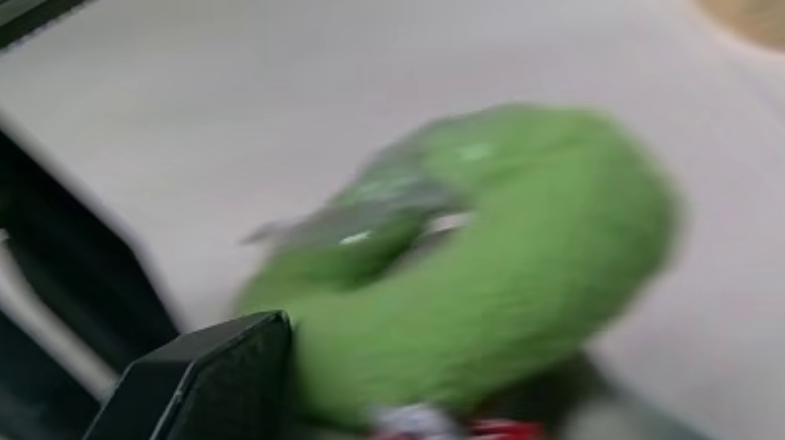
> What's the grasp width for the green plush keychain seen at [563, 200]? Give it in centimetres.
roughly 5.3 cm
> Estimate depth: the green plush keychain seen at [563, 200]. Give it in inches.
3.8 in.
